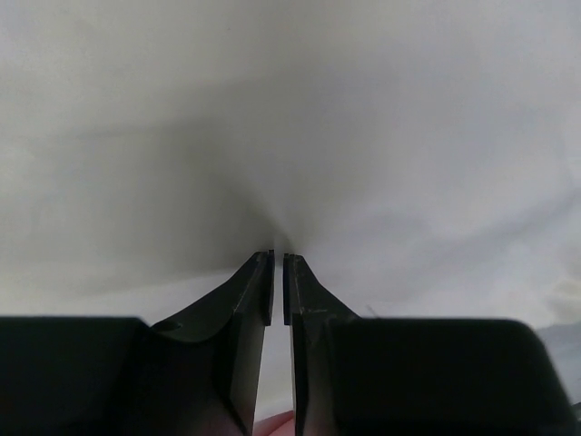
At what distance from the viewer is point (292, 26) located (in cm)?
10.2

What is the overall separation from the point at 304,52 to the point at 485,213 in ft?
0.395

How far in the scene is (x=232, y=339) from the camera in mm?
74

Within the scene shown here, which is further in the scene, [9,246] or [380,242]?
[380,242]

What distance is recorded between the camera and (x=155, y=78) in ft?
0.322

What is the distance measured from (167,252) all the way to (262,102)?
0.206 feet

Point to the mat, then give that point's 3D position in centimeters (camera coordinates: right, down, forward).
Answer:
(290, 118), at (0.0, -3.4, 11.7)

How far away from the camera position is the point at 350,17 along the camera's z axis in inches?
4.17

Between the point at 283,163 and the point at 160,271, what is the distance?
6.1cm

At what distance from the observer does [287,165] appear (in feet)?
0.411

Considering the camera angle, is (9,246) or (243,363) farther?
(9,246)

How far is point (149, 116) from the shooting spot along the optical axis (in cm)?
10.3

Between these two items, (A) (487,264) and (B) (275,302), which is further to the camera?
(A) (487,264)

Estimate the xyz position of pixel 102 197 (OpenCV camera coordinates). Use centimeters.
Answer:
(-5.9, -0.7, 11.1)

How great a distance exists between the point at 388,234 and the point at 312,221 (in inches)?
1.56

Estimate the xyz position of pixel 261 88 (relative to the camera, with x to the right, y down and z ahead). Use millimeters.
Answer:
(-9, -41, 109)

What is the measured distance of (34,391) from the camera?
30 mm

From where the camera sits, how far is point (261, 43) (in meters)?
0.102
